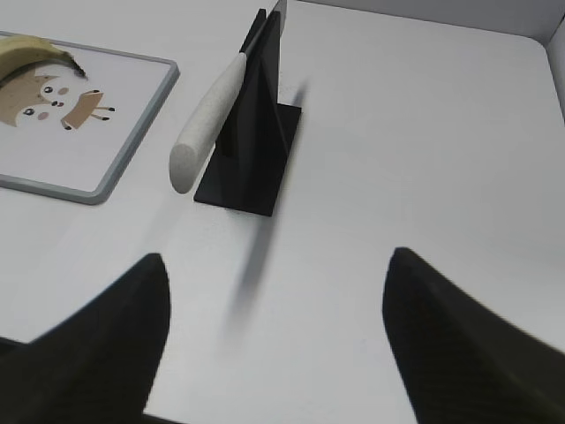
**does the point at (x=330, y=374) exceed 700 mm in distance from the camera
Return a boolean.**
false

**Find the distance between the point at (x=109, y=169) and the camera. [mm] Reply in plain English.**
The depth of the point at (x=109, y=169) is 430 mm.

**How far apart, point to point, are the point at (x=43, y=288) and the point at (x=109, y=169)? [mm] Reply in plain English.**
Taking depth into account, the point at (x=43, y=288) and the point at (x=109, y=169) are 127 mm apart.

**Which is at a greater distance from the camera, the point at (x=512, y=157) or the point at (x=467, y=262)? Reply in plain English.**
Between the point at (x=512, y=157) and the point at (x=467, y=262), the more distant from the lens is the point at (x=512, y=157).

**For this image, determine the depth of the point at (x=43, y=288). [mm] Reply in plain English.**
The camera sees the point at (x=43, y=288) at a depth of 360 mm.

